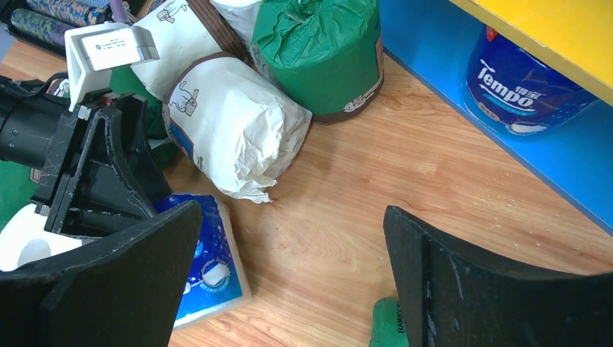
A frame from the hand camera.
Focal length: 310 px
(1) Compare the green roll seen at column 316, row 35 and the yellow board seen at column 560, row 29: which one is closer to the gripper's fingertips?
Solution: The green roll.
(2) In reach or out of reach: with a 310 mm straight-line reach from the fingertips, is the blue pack seen at column 528, row 99 within reach?
Solution: Yes.
